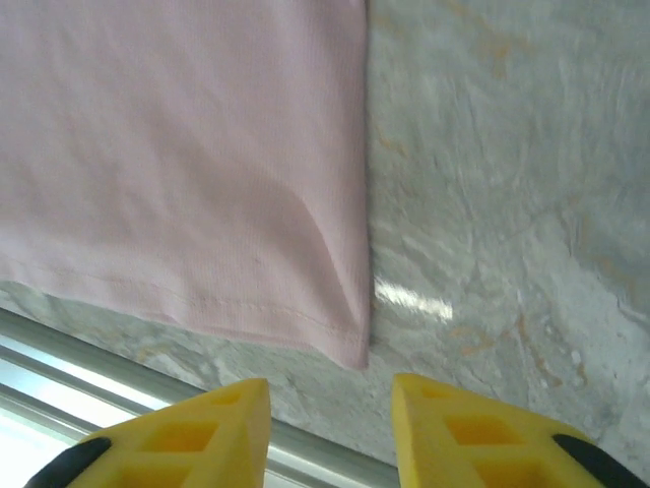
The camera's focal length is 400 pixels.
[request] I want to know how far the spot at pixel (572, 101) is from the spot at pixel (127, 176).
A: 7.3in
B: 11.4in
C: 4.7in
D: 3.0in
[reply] A: 7.3in
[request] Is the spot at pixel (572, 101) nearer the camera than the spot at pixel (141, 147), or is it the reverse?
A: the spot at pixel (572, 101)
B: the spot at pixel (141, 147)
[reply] A: the spot at pixel (572, 101)
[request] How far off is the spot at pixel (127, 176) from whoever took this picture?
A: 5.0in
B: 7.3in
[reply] B: 7.3in
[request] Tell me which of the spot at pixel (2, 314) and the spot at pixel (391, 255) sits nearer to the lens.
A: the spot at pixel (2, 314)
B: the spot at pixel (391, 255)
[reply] B: the spot at pixel (391, 255)
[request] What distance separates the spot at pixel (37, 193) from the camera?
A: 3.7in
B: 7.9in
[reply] B: 7.9in
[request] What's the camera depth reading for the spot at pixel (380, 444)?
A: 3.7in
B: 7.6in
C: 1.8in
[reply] B: 7.6in
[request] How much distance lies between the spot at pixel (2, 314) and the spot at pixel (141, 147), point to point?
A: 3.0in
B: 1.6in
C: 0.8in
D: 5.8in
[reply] D: 5.8in
